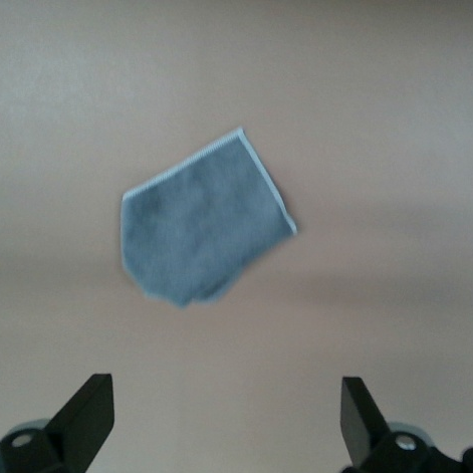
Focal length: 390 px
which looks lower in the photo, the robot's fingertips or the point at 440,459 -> the point at 440,459
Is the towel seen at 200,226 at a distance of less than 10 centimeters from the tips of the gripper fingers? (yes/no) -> no
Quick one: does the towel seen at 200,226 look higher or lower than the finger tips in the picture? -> higher
